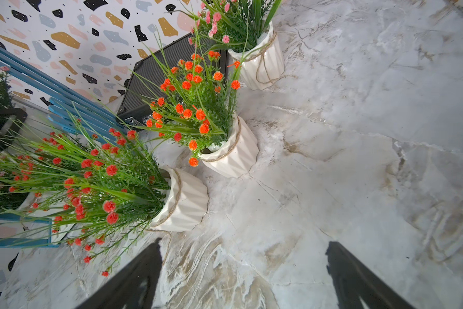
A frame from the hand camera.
Operator: What tool-frame translation puts the tip on the neighbour pot seen at (263, 68)?
A) right 30 mm; down 74 mm; forward 280 mm
B) left 30 mm; up 74 mm; forward 280 mm
C) left 30 mm; down 74 mm; forward 280 mm
D) right 30 mm; up 74 mm; forward 280 mm
Robot: D)
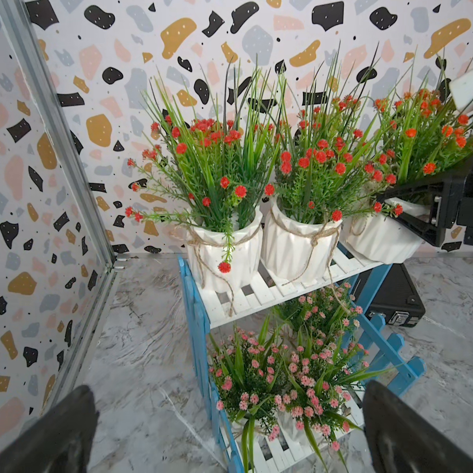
Operator: What tool-frame translation puts the tip on the rack seen at (278, 454)?
A) left 81 mm; down 380 mm; forward 172 mm
B) right 81 mm; up 380 mm; forward 172 mm
C) right 81 mm; down 380 mm; forward 172 mm
D) left 81 mm; up 380 mm; forward 172 mm
Robot: C)
